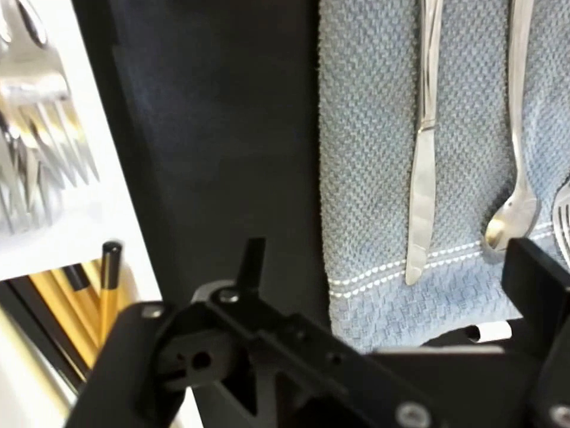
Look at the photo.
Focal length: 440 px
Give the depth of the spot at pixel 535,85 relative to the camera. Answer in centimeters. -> Somewhere near 24 centimeters.
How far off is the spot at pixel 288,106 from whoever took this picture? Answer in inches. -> About 9 inches.
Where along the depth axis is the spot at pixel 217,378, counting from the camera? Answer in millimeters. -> 117 millimeters, roughly.
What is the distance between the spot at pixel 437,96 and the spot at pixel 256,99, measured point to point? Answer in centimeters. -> About 10 centimeters, straight-line.
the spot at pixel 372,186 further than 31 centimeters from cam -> no
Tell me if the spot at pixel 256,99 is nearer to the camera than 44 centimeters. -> yes
